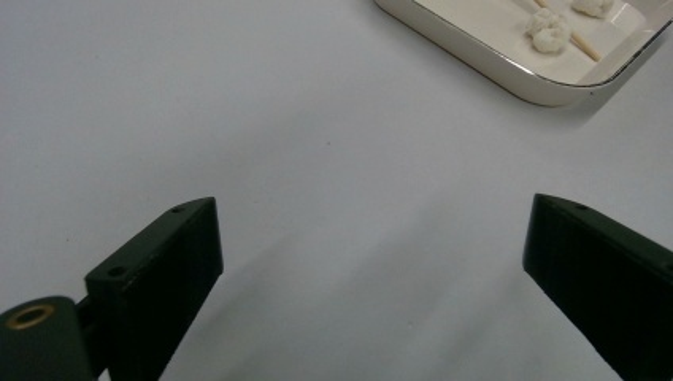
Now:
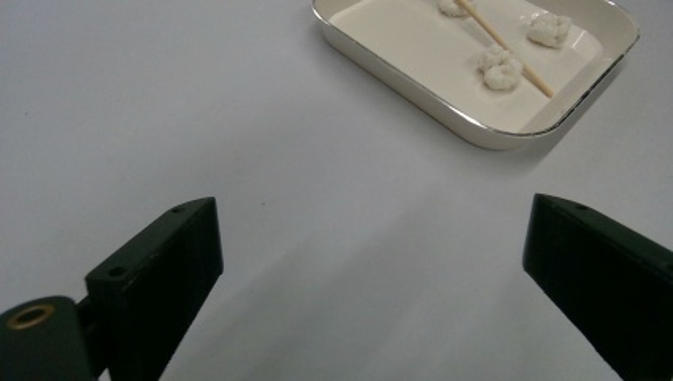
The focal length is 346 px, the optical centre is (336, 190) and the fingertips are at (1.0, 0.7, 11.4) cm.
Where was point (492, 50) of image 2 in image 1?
[542, 13]
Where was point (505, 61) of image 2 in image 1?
[554, 24]
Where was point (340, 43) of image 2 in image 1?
[394, 4]
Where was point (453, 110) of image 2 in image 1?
[507, 60]
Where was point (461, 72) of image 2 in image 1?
[509, 35]
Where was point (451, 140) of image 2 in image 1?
[503, 98]
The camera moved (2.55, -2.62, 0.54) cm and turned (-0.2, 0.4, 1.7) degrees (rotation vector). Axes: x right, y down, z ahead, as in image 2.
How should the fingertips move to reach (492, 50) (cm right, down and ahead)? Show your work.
Match in image 1: (542, 13)
Lens distortion: small
Without the rotation = (542, 13) rotated by (0.2, -0.4, -1.7) degrees = (534, 6)
Disparity in y = 6 − 50 = -44 px
Pixels from centre = 6 − 190 = -184 px
Depth = (focal length × move down − pixels from centre × move ahead) ÷ disparity = (346 × (-2.62) − (-184) × 0.54) ÷ (-44) = (-906.52 − (-99.36)) ÷ (-44) = -807.16 ÷ (-44) = 18.3 cm
Right of the camera ≈ 8.4 cm
Down from the camera ≈ -7.6 cm
From the fingertips = (right, down, depth) − fingertips = (8.4, -7.6, 18.3) − (1.0, 0.7, 11.4) = (7.4, -8.3, 6.9) cm
Between the fingers? no
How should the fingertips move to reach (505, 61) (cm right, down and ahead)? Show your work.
Match in image 1: (554, 24)
Lens distortion: small
Without the rotation = (554, 24) rotated by (0.2, -0.4, -1.7) degrees = (546, 17)
Disparity in y = 17 − 61 = -44 px
Pixels from centre = 17 − 190 = -173 px
Depth = (focal length × move down − pixels from centre × move ahead) ÷ disparity = (346 × (-2.62) − (-173) × 0.54) ÷ (-44) = (-906.52 − (-93.42)) ÷ (-44) = -813.1 ÷ (-44) = 18.5 cm
Right of the camera = (x − centre x) × depth ÷ focal length = (505 − 336) × 18.5 ÷ 346 = 9.0 cm
Down from the camera = (y − centre y) × depth ÷ focal length = (61 − 190) × 18.5 ÷ 346 = -6.9 cm
From the fingertips = (right, down, depth) − fingertips = (9.0, -6.9, 18.5) − (1.0, 0.7, 11.4) = (8.0, -7.6, 7.1) cm
Between the fingers? no
